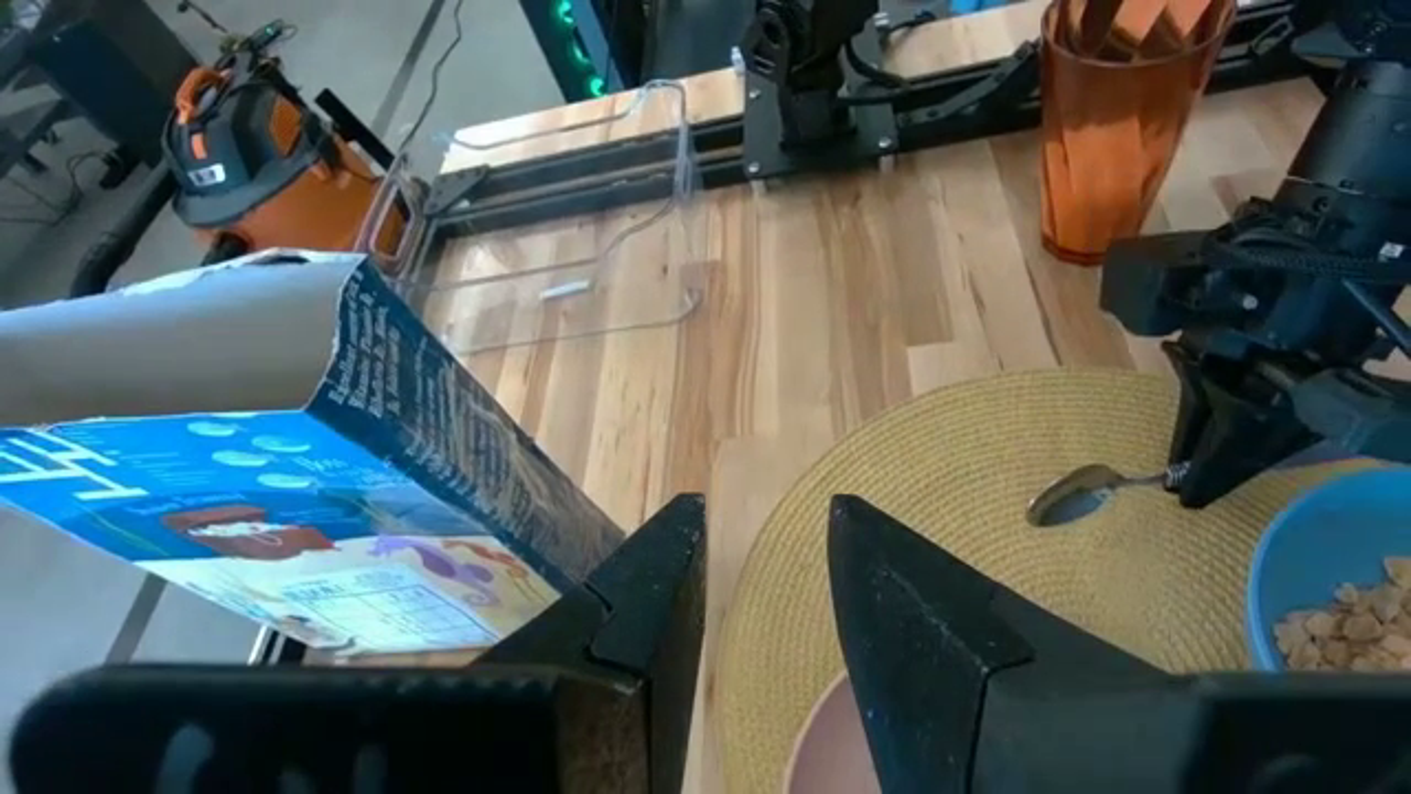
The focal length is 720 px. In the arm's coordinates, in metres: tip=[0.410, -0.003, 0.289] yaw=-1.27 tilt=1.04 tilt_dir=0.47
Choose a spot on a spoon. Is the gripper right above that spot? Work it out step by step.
Spoon: at (1081, 492)
Going straight down, the gripper lands: below the picture
Gap right in the picture ≈ 0.122 m
Gap up in the picture ≈ 0.156 m
Picture right, in the arm's axes = (cos(yaw), sin(yaw)) = (cos(-1.27), sin(-1.27)) = (0.296, -0.955)
Picture up, in the arm's axes = (-sin(yaw), cos(yaw)) = (0.955, 0.296)
Move = gap right × picture right + gap up × picture up = 0.122 × (0.296, -0.955) + 0.156 × (0.955, 0.296) = (0.185, -0.070) m
New position = tip + move = (0.410, -0.003) + (0.185, -0.070) = (0.595, -0.073) m
Distance to move = √(0.185² + (-0.070)²) = 0.198 m
Lined up (within 0.02 m)? 0.198 ≥ 0.02, so no
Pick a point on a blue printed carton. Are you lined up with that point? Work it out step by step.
Blue printed carton: at (256, 437)
Going straight down, the gripper lands: below the picture
Gap right in the picture ≈ -0.176 m
Gap up in the picture ≈ 0.081 m
Picture right, in the arm's axes = (cos(yaw), sin(yaw)) = (cos(-1.27), sin(-1.27)) = (0.296, -0.955)
Picture up, in the arm's axes = (-sin(yaw), cos(yaw)) = (0.955, 0.296)
Move = gap right × picture right + gap up × picture up = -0.176 × (0.296, -0.955) + 0.081 × (0.955, 0.296) = (0.025, 0.192) m
New position = tip + move = (0.410, -0.003) + (0.025, 0.192) = (0.435, 0.189) m
Distance to move = √(0.025² + 0.192²) = 0.194 m
Lined up (within 0.02 m)? 0.194 ≥ 0.02, so no
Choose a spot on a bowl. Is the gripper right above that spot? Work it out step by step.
Bowl: at (1330, 539)
Going straight down, the gripper lands: below the picture
Gap right in the picture ≈ 0.207 m
Gap up in the picture ≈ 0.097 m
Picture right, in the arm's axes = (cos(yaw), sin(yaw)) = (cos(-1.27), sin(-1.27)) = (0.296, -0.955)
Picture up, in the arm's axes = (-sin(yaw), cos(yaw)) = (0.955, 0.296)
Move = gap right × picture right + gap up × picture up = 0.207 × (0.296, -0.955) + 0.097 × (0.955, 0.296) = (0.154, -0.169) m
New position = tip + move = (0.410, -0.003) + (0.154, -0.169) = (0.564, -0.172) m
Distance to move = √(0.154² + (-0.169)²) = 0.229 m
Lined up (within 0.02 m)? 0.229 ≥ 0.02, so no
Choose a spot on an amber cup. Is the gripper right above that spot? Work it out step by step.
Amber cup: at (1118, 106)
Going straight down, the gripper lands: below the picture
Gap right in the picture ≈ 0.178 m
Gap up in the picture ≈ 0.320 m
Picture right, in the arm's axes = (cos(yaw), sin(yaw)) = (cos(-1.27), sin(-1.27)) = (0.296, -0.955)
Picture up, in the arm's axes = (-sin(yaw), cos(yaw)) = (0.955, 0.296)
Move = gap right × picture right + gap up × picture up = 0.178 × (0.296, -0.955) + 0.320 × (0.955, 0.296) = (0.358, -0.075) m
New position = tip + move = (0.410, -0.003) + (0.358, -0.075) = (0.768, -0.078) m
Distance to move = √(0.358² + (-0.075)²) = 0.366 m
Lined up (within 0.02 m)? 0.366 ≥ 0.02, so no
